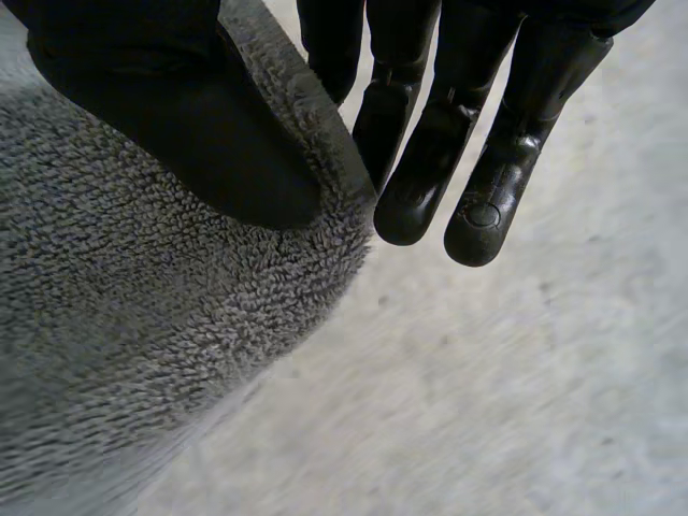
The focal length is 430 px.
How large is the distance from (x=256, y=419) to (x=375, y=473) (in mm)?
166

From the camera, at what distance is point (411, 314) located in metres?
0.577

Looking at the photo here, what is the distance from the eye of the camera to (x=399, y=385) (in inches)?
21.96

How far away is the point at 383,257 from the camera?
0.581 metres

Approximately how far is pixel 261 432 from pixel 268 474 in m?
0.050

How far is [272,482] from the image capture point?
507 millimetres

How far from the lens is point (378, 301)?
1.868 ft

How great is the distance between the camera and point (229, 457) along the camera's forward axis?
1.647ft

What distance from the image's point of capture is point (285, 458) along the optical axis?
514mm

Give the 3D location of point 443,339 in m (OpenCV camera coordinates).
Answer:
(0.141, 0.116, 0.581)

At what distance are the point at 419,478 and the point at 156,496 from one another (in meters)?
0.319

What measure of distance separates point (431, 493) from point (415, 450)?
57mm

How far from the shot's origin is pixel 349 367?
548 mm

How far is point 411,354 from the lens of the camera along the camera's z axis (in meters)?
0.568

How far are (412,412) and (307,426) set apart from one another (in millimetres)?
138

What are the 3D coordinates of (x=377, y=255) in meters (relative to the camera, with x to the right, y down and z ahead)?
(0.051, 0.001, 0.579)

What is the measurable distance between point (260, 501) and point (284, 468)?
4.5 centimetres

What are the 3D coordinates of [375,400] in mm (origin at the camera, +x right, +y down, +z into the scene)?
(46, 189, 548)
